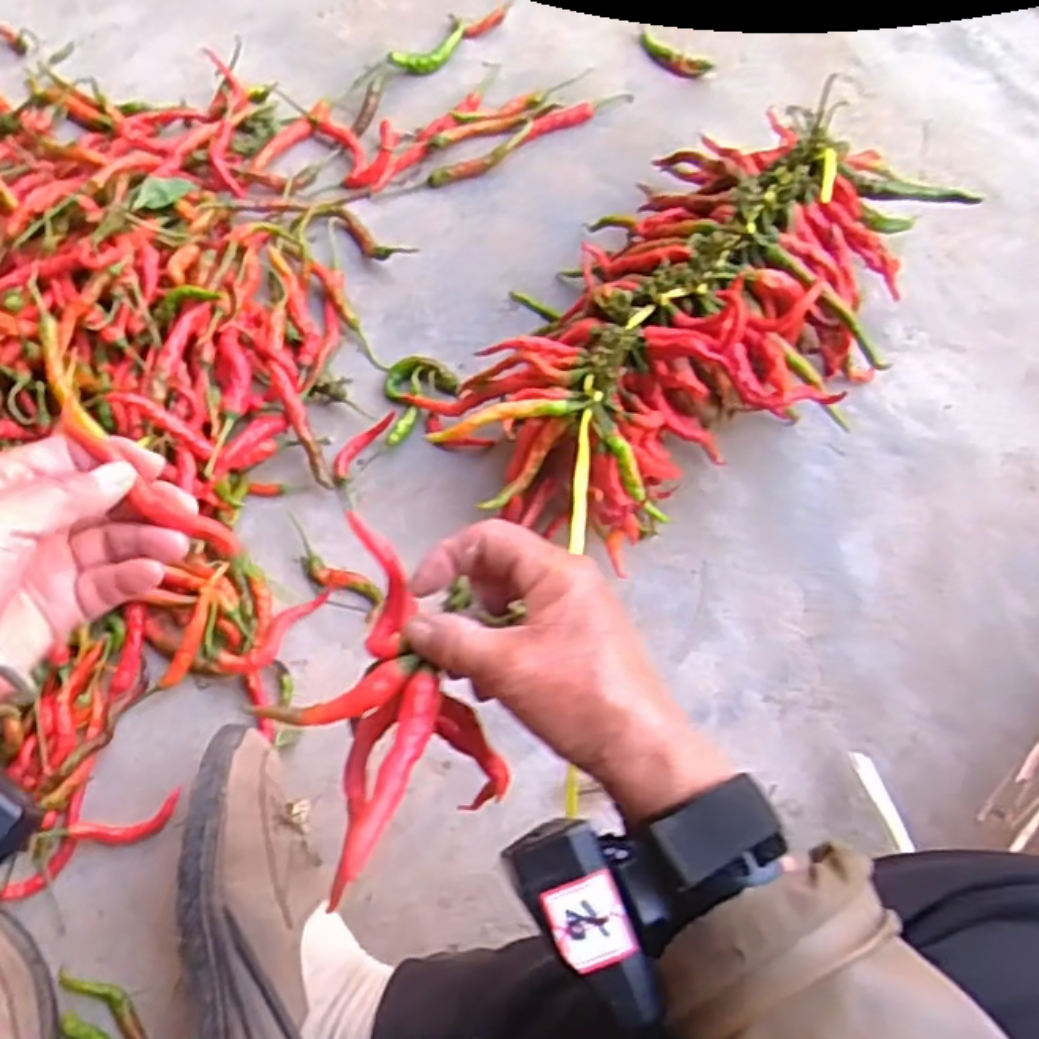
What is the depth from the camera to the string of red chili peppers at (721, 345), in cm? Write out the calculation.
Opposite edges: (498, 515), (880, 154)
Real size across the view ≈ 34.5 cm
Size in pixels = √((880 - 498)² + (515 - 154)²) = 526 px
Focal length ≈ 890 px
Depth = focal length · real size / size in pixels = 890 · 34.5 / 526 = 58.4 cm
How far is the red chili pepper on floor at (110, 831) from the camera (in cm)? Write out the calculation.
Opposite edges: (45, 817), (172, 817)
Real size across the view ≈ 7.7 cm
Size in pixels = 172 - 45 = 127 px
Depth = focal length · real size / size in pixels = 890 · 7.7 / 127 = 54.0 cm
